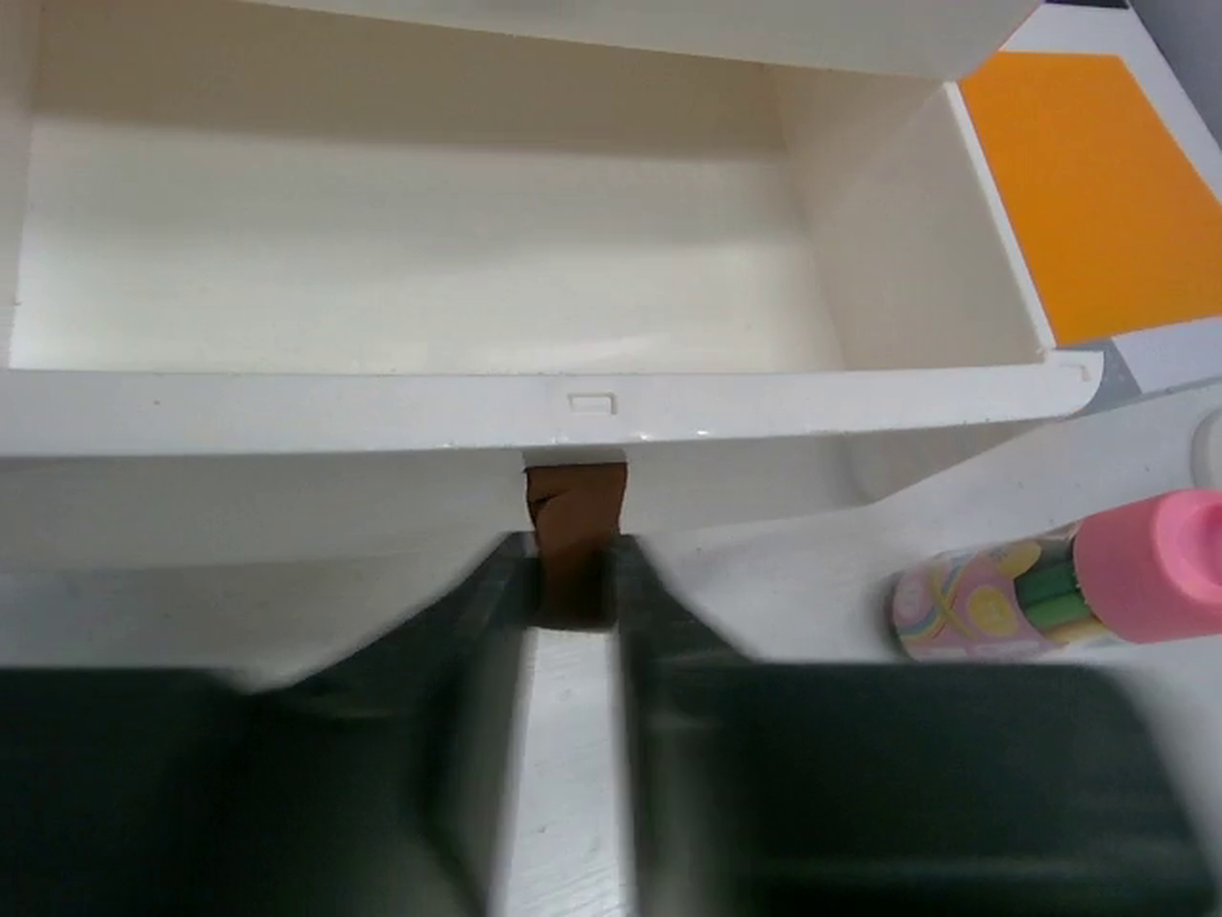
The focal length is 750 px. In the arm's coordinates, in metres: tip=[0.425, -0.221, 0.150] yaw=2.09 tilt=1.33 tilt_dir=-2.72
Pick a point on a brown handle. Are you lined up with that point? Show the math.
Brown handle: at (573, 545)
Spot straight below the gripper: (569, 550)
Offset right in the picture ≈ -0.002 m
Offset up in the picture ≈ -0.002 m
Picture right, in the arm's axes = (cos(yaw), sin(yaw)) = (cos(2.09), sin(2.09)) = (-0.496, 0.868)
Picture up, in the arm's axes = (-sin(yaw), cos(yaw)) = (-0.868, -0.496)
Move = offset right × picture right + offset up × picture up = -0.002 × (-0.496, 0.868) + (-0.002) × (-0.868, -0.496) = (0.003, -0.001) m
Goal = tip + move = (0.425, -0.221) + (0.003, -0.001) = (0.428, -0.222) m
Distance to move = √(0.003² + (-0.001)²) = 0.003 m
Lined up (within 0.02 m)? 0.003 < 0.02, so yes
